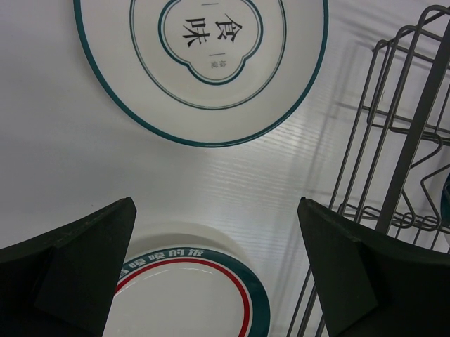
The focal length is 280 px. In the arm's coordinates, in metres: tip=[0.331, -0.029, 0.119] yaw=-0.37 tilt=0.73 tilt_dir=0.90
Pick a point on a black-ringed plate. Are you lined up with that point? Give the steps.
Black-ringed plate: at (200, 63)
Going straight down, the gripper lands at: (188, 167)
Offset right in the picture ≈ 0.012 m
Offset up in the picture ≈ 0.091 m
Picture right, in the arm's axes = (cos(yaw), sin(yaw)) = (cos(-0.37), sin(-0.37)) = (0.932, -0.362)
Picture up, in the arm's axes = (-sin(yaw), cos(yaw)) = (0.362, 0.932)
Move = offset right * picture right + offset up * picture up = 0.012 * (0.932, -0.362) + 0.091 * (0.362, 0.932) = (0.044, 0.080) m
New position = tip + move = (0.331, -0.029) + (0.044, 0.080) = (0.375, 0.051) m
Length of the move = sqrt(0.044^2 + 0.080^2) = 0.091 m
Lined up (within 0.02 m)? 0.091 >= 0.02, so no
